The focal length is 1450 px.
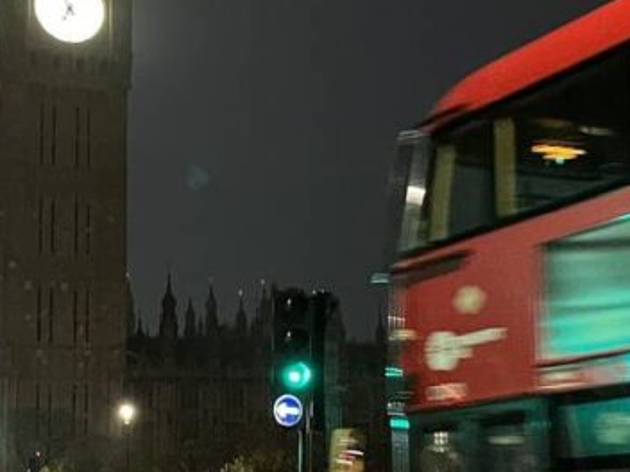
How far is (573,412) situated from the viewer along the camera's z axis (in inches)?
263

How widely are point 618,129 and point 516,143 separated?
92 cm

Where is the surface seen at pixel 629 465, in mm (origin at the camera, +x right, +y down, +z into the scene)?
(1396, 1024, 6335)

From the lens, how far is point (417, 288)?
27.0 feet

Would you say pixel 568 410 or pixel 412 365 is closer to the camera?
pixel 568 410

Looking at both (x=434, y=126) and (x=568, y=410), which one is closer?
(x=568, y=410)

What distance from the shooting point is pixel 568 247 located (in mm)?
6937

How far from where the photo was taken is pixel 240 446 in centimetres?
6585

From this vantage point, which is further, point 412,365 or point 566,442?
point 412,365

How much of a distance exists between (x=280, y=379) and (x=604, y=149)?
5141mm

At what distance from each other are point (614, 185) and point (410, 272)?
6.23 feet

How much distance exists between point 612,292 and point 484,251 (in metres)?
1.23

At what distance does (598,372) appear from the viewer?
6521mm

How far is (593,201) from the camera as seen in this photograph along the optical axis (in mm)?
6779

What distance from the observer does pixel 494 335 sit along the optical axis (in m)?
7.37

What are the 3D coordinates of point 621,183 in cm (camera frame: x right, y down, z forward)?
(143, -25, 664)

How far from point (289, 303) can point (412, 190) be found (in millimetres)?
3248

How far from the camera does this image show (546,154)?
729 centimetres

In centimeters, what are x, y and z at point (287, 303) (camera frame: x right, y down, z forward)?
(-22, 53, 1151)

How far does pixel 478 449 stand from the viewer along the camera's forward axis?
7.47 m

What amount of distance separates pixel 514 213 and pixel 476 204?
1.27ft
